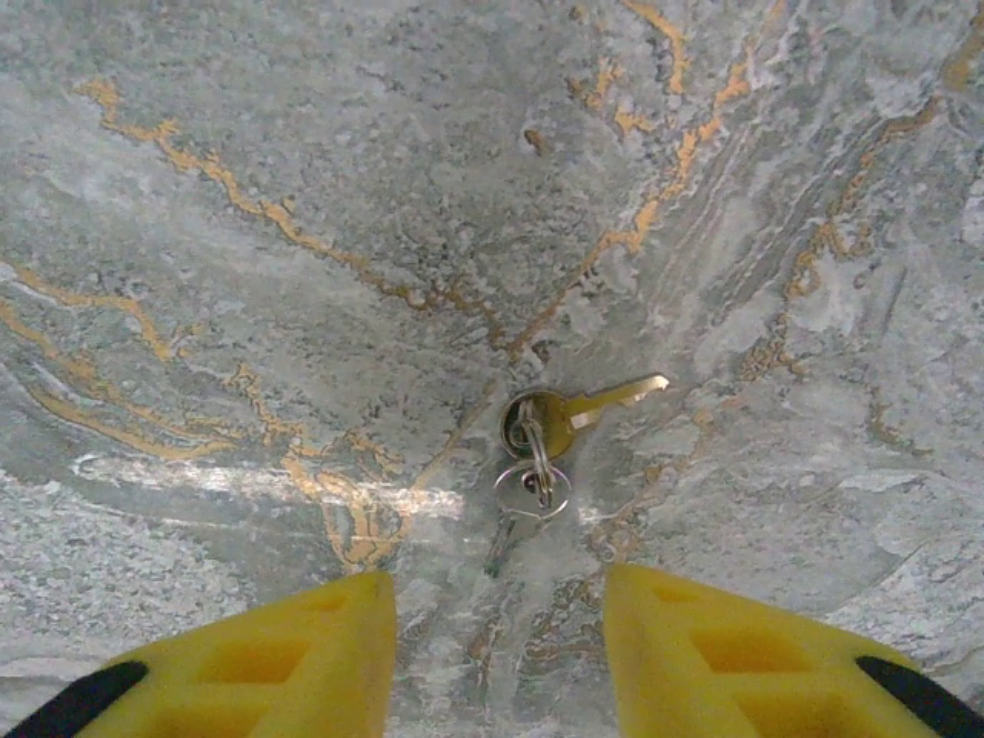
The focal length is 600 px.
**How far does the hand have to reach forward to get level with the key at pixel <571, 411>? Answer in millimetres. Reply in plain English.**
The forward offset of the key at pixel <571, 411> from the gripper's fingertips along the tool axis is 25 mm.

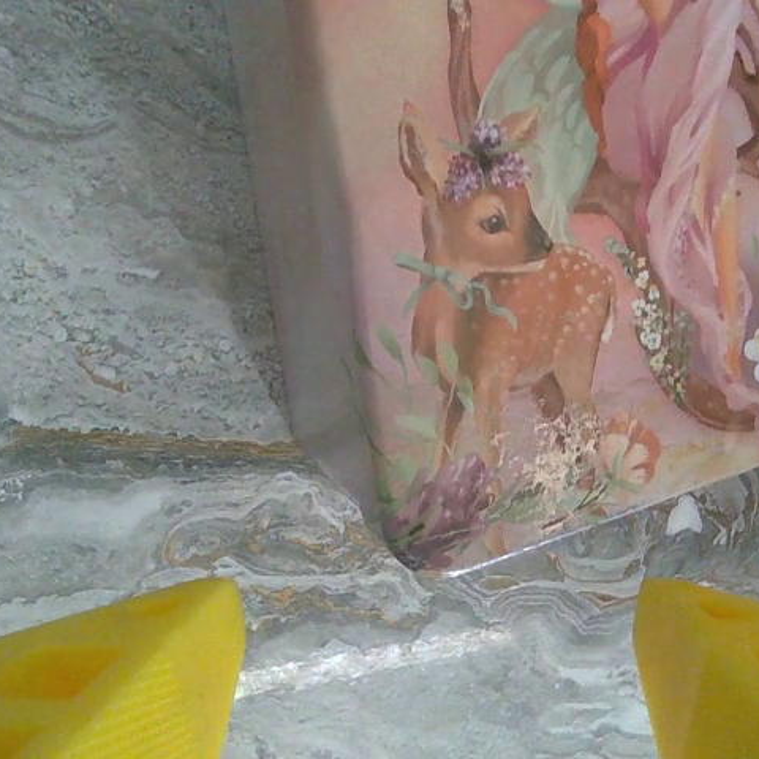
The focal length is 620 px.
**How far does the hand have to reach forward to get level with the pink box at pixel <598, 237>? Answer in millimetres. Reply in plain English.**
The forward offset of the pink box at pixel <598, 237> from the gripper's fingertips along the tool axis is 59 mm.

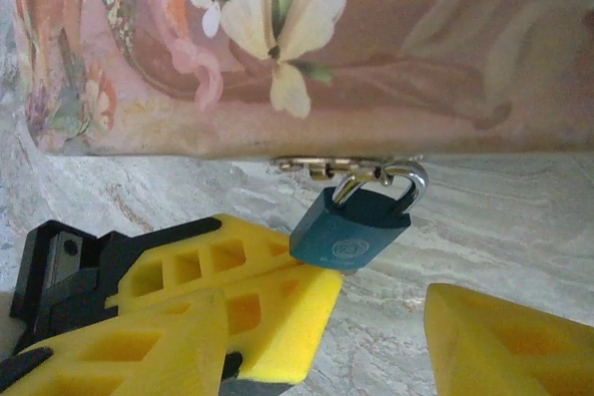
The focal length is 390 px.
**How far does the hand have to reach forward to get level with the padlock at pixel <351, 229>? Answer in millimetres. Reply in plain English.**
The forward offset of the padlock at pixel <351, 229> from the gripper's fingertips along the tool axis is 10 mm.

